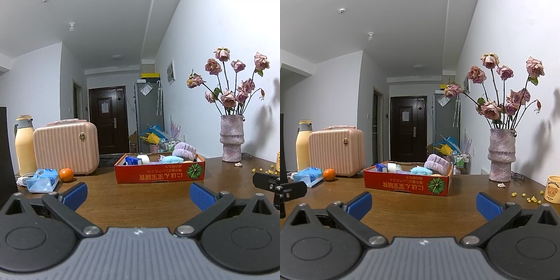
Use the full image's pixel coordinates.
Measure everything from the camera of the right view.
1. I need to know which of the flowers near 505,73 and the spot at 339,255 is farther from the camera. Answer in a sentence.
Comparing how far the flowers near 505,73 and the spot at 339,255 are from the camera, the farther is the flowers near 505,73.
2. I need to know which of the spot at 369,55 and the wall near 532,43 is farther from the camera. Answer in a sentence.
Comparing how far the spot at 369,55 and the wall near 532,43 are from the camera, the farther is the spot at 369,55.
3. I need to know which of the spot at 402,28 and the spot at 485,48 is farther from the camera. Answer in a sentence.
Comparing how far the spot at 402,28 and the spot at 485,48 are from the camera, the farther is the spot at 402,28.
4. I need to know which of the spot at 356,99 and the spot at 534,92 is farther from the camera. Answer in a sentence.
Comparing how far the spot at 356,99 and the spot at 534,92 are from the camera, the farther is the spot at 356,99.
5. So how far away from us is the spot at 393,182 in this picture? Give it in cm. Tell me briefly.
The spot at 393,182 is at a depth of 55.9cm.
